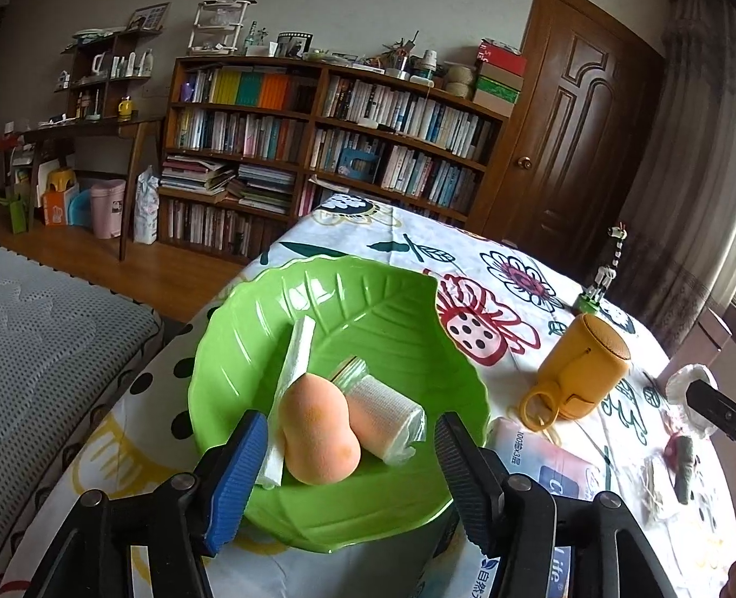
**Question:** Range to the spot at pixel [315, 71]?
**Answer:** 1.25 m

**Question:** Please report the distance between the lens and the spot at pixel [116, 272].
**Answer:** 1.34 m

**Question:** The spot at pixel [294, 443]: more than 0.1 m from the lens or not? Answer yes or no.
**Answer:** yes

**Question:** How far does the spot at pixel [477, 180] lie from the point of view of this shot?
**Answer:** 1.41 m

